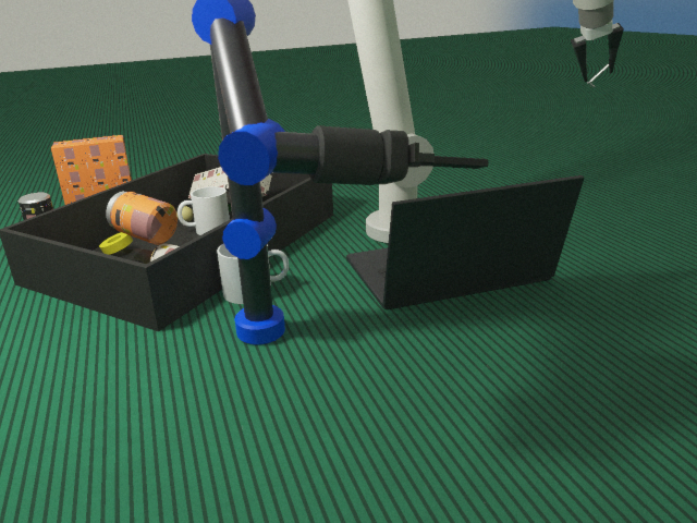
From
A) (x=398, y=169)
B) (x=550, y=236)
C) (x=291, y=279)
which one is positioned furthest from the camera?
(x=291, y=279)

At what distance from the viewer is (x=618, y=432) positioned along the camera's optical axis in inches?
28.71

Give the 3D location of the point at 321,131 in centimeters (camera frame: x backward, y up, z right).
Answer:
(-65.8, 14.8, -3.0)

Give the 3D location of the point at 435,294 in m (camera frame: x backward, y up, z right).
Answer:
(-1.024, -0.058, 0.151)

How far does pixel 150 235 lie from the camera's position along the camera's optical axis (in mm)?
1088

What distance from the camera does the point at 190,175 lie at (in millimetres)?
1515

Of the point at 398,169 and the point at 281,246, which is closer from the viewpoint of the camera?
the point at 398,169

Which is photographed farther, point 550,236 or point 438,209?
point 550,236

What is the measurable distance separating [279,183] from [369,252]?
1.268ft

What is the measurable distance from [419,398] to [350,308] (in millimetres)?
264

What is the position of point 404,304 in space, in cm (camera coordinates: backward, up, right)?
(-101.6, -7.5, 9.7)

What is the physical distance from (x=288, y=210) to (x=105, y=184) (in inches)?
18.73

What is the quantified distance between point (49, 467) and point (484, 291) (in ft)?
2.42

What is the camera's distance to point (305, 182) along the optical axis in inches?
50.99

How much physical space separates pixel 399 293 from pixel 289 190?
1.284 feet

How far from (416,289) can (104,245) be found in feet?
2.22

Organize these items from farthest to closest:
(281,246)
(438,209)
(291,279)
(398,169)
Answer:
1. (281,246)
2. (291,279)
3. (438,209)
4. (398,169)

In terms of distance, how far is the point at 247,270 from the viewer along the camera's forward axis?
0.88 m

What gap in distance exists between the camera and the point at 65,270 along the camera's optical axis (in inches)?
40.51

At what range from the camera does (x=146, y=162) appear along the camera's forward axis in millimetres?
1957

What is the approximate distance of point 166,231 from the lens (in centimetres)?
112.1

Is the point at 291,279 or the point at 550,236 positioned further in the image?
the point at 291,279

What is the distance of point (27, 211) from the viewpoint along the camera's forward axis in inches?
48.97
